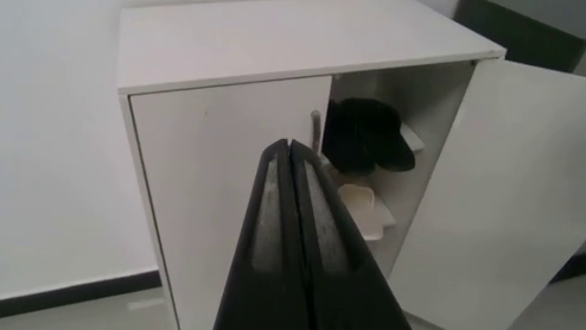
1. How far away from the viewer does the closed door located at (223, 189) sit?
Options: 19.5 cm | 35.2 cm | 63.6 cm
63.6 cm
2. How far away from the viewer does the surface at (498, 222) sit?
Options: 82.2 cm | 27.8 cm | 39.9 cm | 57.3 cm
82.2 cm
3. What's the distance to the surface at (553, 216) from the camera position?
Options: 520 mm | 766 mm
766 mm
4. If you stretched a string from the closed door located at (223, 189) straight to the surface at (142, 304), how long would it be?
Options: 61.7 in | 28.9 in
28.9 in
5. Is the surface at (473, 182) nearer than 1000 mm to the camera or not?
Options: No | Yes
Yes
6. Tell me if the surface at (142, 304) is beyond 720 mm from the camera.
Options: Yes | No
Yes
